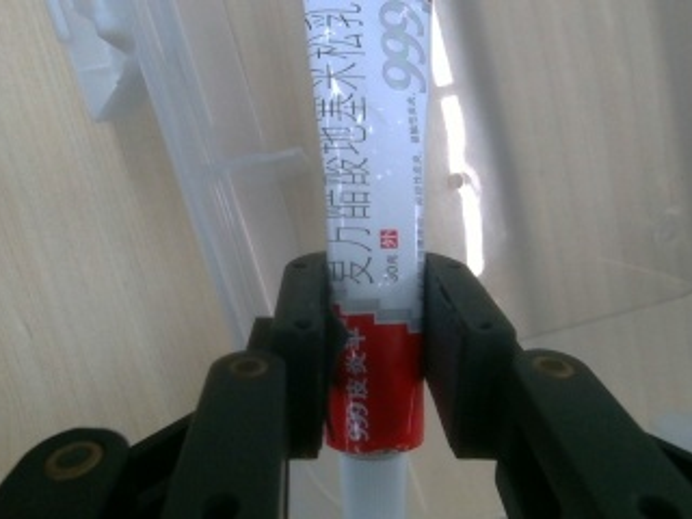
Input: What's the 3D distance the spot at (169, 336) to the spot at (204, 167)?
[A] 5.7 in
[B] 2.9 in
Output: [B] 2.9 in
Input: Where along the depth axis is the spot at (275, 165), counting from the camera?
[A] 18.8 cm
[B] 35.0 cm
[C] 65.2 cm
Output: [A] 18.8 cm
